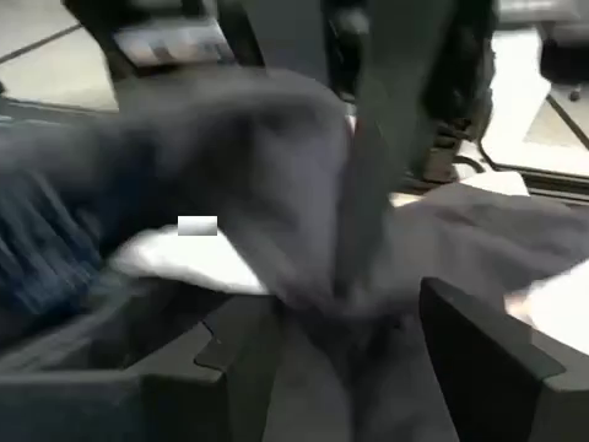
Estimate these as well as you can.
how far the point at (17, 53) from the point at (377, 228)
Use inches. A rough figure will do.
Answer: roughly 123 inches
The point at (535, 163) is it farther from camera than the point at (17, 53)? Return a boolean.
Answer: false
camera to the point at (241, 300) distance pls
Use inches. A rough figure will do.
Answer: roughly 3 inches
Is the separation between the point at (577, 85) and the camera under 2.7 inches? Return a boolean.
Answer: false
What depth would a depth sensor at the camera report for the point at (441, 74)? Use inches. A rough figure will do.
Answer: roughly 5 inches
